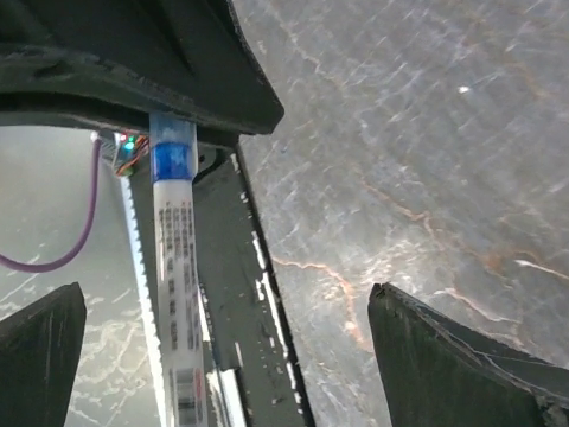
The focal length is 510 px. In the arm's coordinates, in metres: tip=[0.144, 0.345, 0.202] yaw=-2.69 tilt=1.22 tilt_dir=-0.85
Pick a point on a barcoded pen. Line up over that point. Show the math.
Barcoded pen: pixel (173, 133)
Spot straight below the gripper: (226, 294)
Gap right in the picture ≈ -0.003 m
Gap up in the picture ≈ 0.044 m
Picture right, in the arm's axes = (cos(yaw), sin(yaw)) = (cos(-2.69), sin(-2.69)) = (-0.900, -0.436)
Picture up, in the arm's axes = (-sin(yaw), cos(yaw)) = (0.436, -0.900)
Move = gap right · picture right + gap up · picture up = -0.003 · (-0.900, -0.436) + 0.044 · (0.436, -0.900) = (0.022, -0.038) m
New position = tip + move = (0.144, 0.345) + (0.022, -0.038) = (0.166, 0.307) m
Distance to move = √(0.022² + (-0.038)²) = 0.044 m
Lined up already (within 0.02 m)? 0.044 ≥ 0.02, so no
